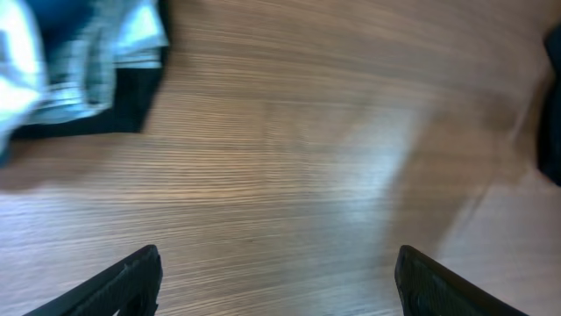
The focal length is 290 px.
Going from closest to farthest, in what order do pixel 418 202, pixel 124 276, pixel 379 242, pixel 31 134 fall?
1. pixel 124 276
2. pixel 31 134
3. pixel 379 242
4. pixel 418 202

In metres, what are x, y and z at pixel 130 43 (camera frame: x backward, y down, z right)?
(-0.199, -0.081, -0.106)

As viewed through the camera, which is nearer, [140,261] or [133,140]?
[140,261]

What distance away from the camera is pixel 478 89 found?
1.412 feet

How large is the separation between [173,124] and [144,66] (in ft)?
0.18

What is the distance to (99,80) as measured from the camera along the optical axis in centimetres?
18.8

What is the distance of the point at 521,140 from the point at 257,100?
454 mm

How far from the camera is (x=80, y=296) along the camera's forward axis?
0.201 ft

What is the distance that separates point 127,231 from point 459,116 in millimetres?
439

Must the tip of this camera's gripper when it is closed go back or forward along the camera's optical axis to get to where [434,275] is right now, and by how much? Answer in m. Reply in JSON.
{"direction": "back", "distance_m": 0.022}

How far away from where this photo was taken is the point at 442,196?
376mm

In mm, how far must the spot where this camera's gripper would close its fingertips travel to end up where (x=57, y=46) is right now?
176

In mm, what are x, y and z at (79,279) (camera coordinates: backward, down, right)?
(-217, 93, -156)

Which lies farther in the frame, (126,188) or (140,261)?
(126,188)

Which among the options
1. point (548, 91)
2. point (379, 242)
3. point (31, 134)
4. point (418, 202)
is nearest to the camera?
point (31, 134)

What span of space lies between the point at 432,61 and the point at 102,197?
0.43 meters

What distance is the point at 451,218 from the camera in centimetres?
37.9

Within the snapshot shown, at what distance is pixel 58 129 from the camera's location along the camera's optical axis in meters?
0.21

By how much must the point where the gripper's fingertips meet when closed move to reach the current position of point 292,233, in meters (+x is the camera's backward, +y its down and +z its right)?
(-0.194, 0.042, 0.012)

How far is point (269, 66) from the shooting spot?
29.9cm

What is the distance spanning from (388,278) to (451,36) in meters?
0.36

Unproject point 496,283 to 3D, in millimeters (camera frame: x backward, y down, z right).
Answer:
(-401, 177, 307)

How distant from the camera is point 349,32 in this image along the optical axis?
0.34 meters

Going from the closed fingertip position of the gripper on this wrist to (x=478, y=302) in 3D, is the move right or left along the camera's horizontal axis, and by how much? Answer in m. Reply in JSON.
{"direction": "right", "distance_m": 0.043}

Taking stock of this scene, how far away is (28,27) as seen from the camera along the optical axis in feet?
0.45

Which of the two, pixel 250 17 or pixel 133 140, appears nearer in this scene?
pixel 133 140

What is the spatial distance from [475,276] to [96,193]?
0.46m
